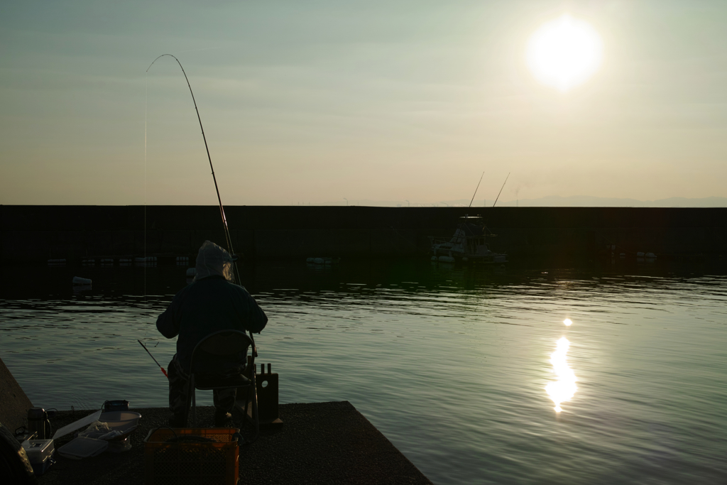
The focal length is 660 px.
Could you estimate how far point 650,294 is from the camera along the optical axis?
78.6 ft

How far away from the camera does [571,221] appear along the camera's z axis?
4844 centimetres

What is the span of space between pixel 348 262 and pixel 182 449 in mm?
36506

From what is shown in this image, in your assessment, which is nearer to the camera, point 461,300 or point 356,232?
point 461,300

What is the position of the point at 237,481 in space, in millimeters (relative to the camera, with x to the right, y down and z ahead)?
(-778, 1477, 4062)

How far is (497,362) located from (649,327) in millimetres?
6477

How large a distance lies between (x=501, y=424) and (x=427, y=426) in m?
0.87

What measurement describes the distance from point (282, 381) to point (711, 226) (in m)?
50.4

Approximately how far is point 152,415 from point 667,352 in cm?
1016

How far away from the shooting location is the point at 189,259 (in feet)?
119

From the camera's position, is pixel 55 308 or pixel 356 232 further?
pixel 356 232

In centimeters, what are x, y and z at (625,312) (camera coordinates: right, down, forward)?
(748, 198, 1877)

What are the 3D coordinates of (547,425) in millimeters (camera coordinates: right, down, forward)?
(2042, 2030, 7293)

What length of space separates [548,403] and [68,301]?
54.4 ft

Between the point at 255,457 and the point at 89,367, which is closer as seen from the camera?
the point at 255,457

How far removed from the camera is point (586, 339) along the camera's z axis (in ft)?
45.4

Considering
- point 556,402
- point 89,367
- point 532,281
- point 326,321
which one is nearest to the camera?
point 556,402

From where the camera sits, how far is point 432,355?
38.5ft

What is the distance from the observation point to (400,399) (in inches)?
329

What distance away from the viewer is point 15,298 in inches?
820

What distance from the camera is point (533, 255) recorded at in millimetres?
46406

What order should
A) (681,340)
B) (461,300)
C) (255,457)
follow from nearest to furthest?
(255,457), (681,340), (461,300)

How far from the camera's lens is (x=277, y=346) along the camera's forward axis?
1245cm
